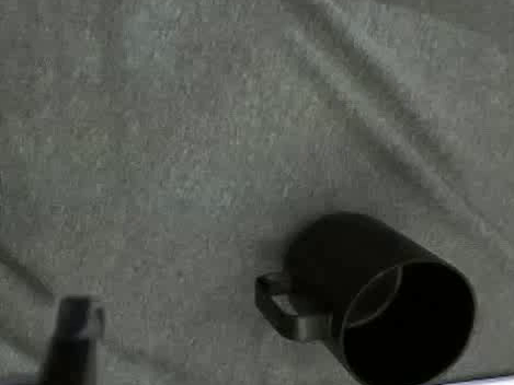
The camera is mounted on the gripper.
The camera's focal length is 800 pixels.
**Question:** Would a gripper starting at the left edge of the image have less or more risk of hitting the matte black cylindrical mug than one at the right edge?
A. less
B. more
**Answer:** A

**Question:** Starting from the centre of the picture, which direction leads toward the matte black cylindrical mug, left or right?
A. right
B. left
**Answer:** A

